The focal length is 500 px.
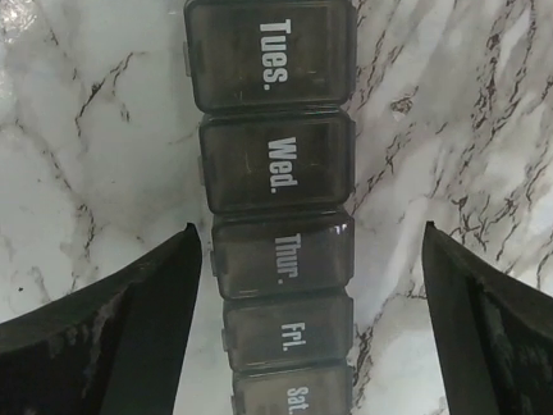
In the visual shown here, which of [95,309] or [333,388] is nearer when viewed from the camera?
[95,309]

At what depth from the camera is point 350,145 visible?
0.428ft

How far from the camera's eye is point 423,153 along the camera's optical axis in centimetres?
15.7

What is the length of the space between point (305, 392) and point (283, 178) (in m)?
0.078

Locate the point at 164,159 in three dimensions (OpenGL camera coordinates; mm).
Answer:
(-33, 14, -152)

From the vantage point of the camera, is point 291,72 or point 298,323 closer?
point 291,72

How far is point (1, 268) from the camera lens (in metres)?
0.164

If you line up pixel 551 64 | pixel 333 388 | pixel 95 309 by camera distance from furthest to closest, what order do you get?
1. pixel 333 388
2. pixel 551 64
3. pixel 95 309

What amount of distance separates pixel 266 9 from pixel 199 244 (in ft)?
0.230

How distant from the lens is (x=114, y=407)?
0.095 metres

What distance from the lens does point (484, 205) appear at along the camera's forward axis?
16.9cm

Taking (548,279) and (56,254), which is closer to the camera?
(56,254)

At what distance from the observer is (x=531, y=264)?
0.184m

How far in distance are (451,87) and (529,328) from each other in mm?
95

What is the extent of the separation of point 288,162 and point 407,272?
2.99 inches

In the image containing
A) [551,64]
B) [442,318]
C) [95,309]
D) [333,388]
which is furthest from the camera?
[333,388]

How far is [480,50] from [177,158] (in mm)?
96

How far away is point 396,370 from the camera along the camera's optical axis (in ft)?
0.668

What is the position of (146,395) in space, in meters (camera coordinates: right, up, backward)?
(-0.027, -0.039, -0.110)

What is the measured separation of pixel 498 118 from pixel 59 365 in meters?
0.138

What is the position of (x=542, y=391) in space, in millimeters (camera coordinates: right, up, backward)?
(34, -24, -62)

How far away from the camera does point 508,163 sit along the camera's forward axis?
0.162 meters

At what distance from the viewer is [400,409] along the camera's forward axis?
8.47 inches
